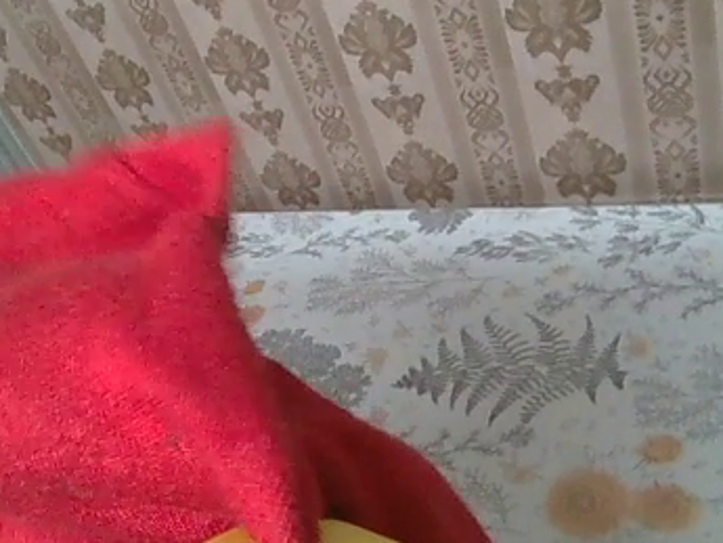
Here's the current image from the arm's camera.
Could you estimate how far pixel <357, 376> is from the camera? 24.4 inches
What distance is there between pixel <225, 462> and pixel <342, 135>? 26.9 inches
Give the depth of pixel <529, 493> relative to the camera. 19.9 inches
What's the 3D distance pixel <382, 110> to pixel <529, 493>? 14.0 inches
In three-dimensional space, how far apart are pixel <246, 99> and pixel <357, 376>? 11.7 inches
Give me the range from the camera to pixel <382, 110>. 28.1 inches
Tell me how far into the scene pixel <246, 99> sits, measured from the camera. 29.9 inches
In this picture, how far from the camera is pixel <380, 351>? 24.9 inches
